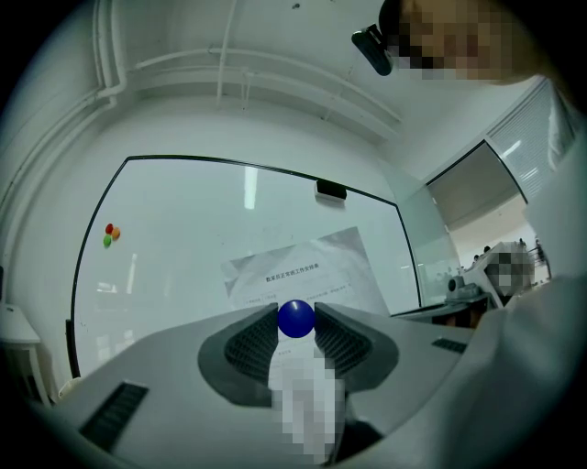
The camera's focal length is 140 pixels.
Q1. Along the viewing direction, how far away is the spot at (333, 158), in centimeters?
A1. 108.6 centimeters

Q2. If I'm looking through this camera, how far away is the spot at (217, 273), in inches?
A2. 10.4 inches

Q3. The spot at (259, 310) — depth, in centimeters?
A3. 9.6 centimeters

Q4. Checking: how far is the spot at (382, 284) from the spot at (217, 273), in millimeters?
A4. 467 millimeters

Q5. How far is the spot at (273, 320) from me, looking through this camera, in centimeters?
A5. 10.2 centimeters

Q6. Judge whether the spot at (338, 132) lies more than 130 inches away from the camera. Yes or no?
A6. No

